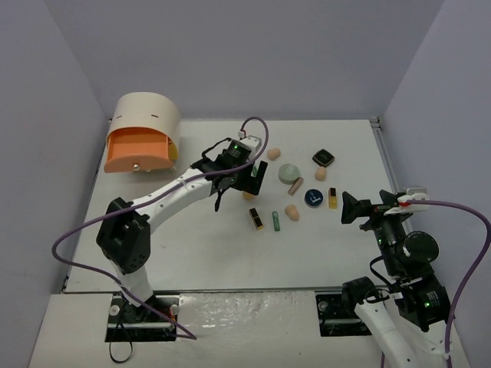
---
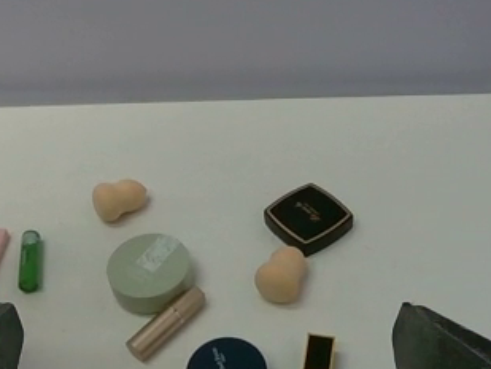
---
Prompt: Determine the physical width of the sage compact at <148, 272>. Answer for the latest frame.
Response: 7.8 centimetres.

